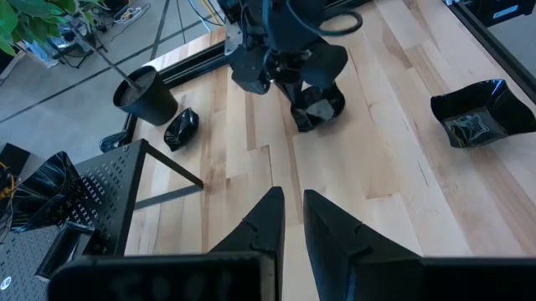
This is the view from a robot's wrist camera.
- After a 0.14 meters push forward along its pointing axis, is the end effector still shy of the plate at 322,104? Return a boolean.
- True
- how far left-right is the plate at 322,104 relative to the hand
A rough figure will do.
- Right by 0.07 meters.
